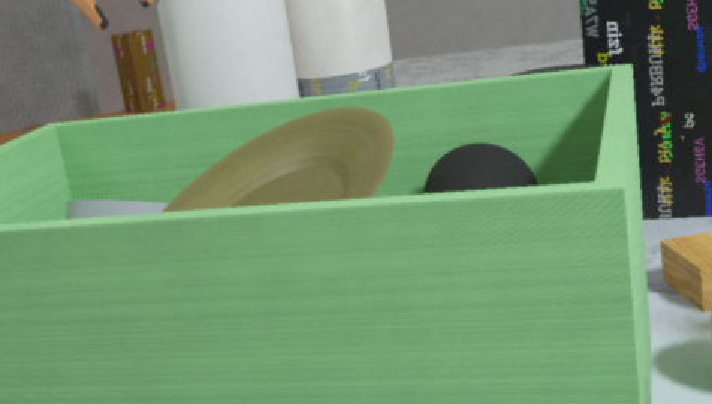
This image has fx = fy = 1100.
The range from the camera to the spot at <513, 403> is 434 mm.
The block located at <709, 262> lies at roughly 714 mm from the camera.
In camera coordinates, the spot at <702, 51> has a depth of 866 mm.
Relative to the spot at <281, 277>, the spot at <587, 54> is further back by 448 mm.
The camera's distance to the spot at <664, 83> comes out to 880 mm.
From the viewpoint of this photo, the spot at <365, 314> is 438 mm away.
